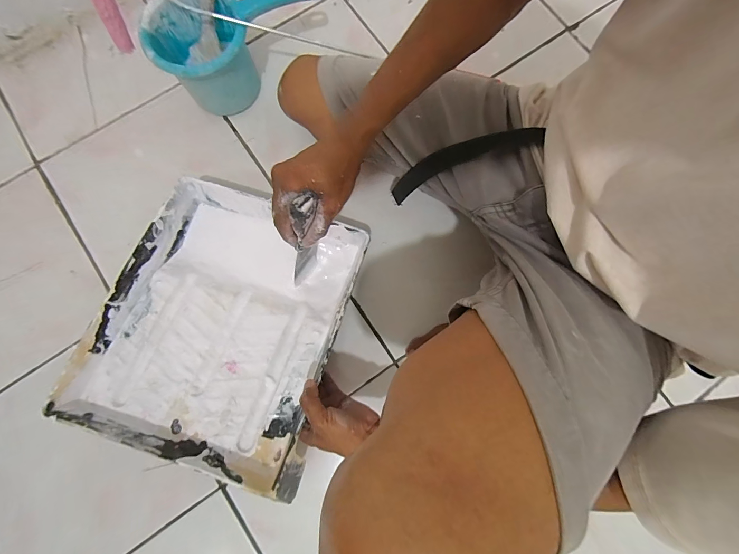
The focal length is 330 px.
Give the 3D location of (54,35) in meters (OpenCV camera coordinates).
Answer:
(-0.593, -0.455, 0.622)

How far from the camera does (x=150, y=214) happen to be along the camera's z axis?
1.790 ft

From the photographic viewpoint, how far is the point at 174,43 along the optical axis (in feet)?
1.696

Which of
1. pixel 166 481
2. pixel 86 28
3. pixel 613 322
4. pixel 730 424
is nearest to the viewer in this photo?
pixel 730 424

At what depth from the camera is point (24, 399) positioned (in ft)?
1.635

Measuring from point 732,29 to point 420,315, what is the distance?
409mm

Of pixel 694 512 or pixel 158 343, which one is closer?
pixel 694 512

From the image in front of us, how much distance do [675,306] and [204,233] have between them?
1.814 feet

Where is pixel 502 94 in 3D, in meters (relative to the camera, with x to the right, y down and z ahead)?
(0.155, -0.213, 0.385)

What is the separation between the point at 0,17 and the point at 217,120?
416mm

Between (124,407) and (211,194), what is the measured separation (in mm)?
308

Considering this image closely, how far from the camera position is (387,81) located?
31.9 cm

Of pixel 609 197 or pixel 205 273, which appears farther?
pixel 205 273

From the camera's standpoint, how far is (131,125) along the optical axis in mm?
573

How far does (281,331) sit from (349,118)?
286 mm

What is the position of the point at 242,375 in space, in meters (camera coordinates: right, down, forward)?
(-0.167, 0.130, 0.433)

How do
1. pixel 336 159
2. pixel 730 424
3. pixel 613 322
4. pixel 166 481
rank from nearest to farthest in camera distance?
1. pixel 730 424
2. pixel 613 322
3. pixel 336 159
4. pixel 166 481

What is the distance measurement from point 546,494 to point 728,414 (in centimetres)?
14.1

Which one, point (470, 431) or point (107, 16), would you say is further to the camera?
point (107, 16)

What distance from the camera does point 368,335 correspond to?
0.510 meters

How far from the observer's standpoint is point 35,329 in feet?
1.712

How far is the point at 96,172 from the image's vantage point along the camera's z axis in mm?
559

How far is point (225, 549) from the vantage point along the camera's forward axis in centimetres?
46.7
